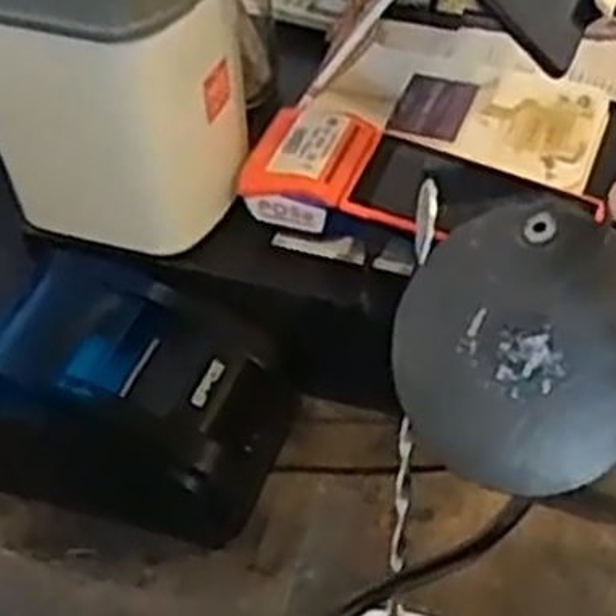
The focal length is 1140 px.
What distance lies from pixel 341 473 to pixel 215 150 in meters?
0.213

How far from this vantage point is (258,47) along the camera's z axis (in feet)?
2.694

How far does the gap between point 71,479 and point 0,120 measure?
0.215 metres

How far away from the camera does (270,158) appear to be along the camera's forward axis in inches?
27.71

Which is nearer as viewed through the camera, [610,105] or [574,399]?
[574,399]

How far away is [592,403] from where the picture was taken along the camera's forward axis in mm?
326

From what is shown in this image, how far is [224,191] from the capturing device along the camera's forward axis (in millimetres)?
704

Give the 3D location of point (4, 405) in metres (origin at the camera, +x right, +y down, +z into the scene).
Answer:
(-0.176, 0.057, 0.682)

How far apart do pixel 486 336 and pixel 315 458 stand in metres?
0.401

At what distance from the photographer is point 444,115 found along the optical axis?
30.59 inches

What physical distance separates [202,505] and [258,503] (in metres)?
0.043

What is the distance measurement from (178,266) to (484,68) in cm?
26.7

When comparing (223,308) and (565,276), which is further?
(223,308)

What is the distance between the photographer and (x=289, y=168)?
0.697 meters

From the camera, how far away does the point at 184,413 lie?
26.25 inches

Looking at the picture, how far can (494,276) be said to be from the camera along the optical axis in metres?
0.342

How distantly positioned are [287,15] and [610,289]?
594mm

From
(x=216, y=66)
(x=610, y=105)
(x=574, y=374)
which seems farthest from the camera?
(x=610, y=105)

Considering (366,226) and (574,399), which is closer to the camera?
(574,399)

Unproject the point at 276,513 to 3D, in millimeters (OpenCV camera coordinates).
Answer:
(-19, 127, 705)

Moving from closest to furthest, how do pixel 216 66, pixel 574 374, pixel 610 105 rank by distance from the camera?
pixel 574 374 → pixel 216 66 → pixel 610 105

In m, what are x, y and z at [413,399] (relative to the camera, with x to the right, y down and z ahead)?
(0.034, 0.029, 0.361)

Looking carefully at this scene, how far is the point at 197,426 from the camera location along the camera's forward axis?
0.664 meters
